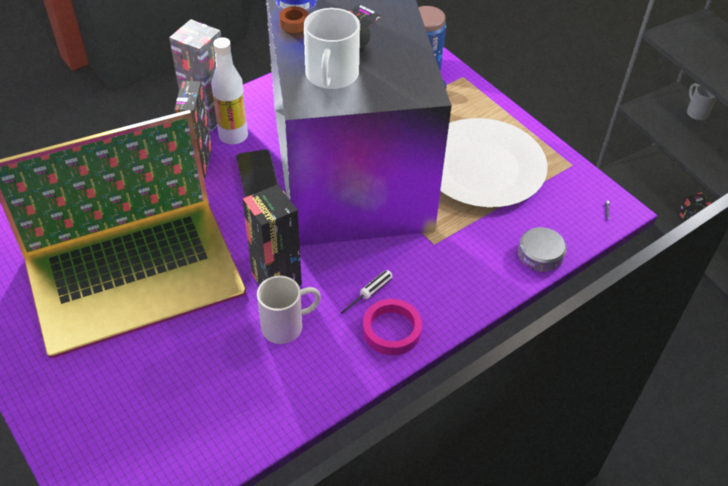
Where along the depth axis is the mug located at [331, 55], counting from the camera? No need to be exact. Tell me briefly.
The depth at the mug located at [331, 55] is 135 centimetres.
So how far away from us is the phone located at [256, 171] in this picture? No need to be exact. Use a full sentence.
Along the camera's viewing axis, the phone located at [256, 171] is 170 centimetres out.
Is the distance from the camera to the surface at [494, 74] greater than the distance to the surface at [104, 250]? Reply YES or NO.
YES
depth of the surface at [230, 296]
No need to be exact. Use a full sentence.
The camera sees the surface at [230, 296] at a depth of 150 centimetres.
